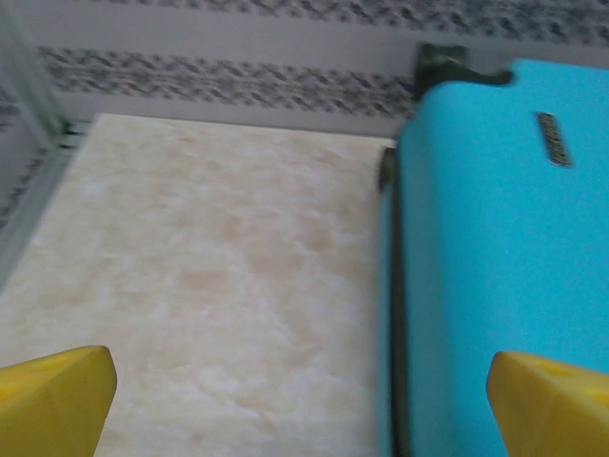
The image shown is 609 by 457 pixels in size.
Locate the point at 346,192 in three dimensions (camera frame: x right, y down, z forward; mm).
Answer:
(67, -54, 520)

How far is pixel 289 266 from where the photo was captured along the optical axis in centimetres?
45.2

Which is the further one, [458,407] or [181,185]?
[181,185]

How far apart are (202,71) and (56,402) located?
516mm

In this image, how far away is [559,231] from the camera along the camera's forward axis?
0.766 ft

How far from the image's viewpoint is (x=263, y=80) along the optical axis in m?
0.520

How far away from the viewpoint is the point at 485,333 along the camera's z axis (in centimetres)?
20.7

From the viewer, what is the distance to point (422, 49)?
376 millimetres

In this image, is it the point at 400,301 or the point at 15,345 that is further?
the point at 15,345

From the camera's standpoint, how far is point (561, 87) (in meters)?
0.312

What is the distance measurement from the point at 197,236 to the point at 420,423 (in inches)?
12.90

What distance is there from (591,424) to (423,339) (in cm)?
19.9

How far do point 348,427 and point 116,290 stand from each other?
0.289 m

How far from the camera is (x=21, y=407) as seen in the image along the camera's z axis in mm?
64

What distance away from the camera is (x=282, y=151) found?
1.828 feet

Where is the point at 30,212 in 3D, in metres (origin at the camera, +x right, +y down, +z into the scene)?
(-0.360, -0.025, 0.499)

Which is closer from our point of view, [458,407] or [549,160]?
[458,407]

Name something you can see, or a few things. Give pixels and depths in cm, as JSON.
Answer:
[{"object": "luggage", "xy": [485, 267], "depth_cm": 22.4}]
